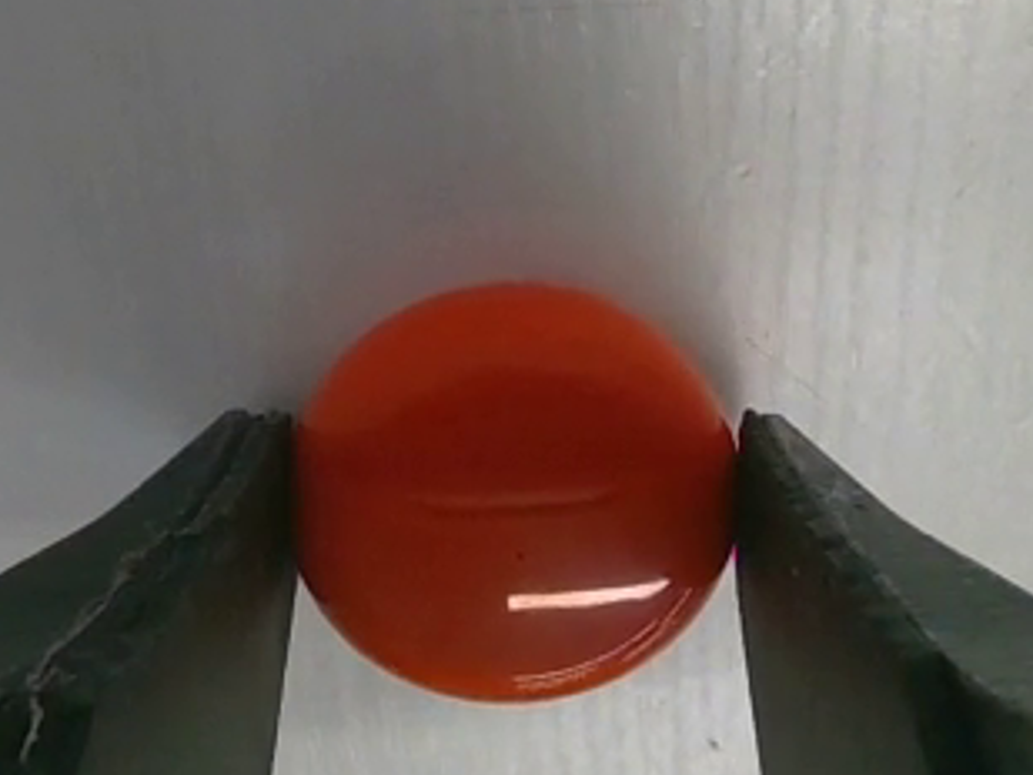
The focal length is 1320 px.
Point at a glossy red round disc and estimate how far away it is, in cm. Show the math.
Position in the image: (513, 489)
Edge pixels: (300, 500), (731, 485)
Size in the image = √((731 - 300)² + (500 - 485)²) = 431 px
Actual size ≈ 4.4 cm
Distance = focal length · actual size / size in the image = 1320 · 4.4 / 431 = 13.5 cm
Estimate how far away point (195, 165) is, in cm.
13.8
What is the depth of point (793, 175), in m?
0.144
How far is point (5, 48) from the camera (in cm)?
13.2
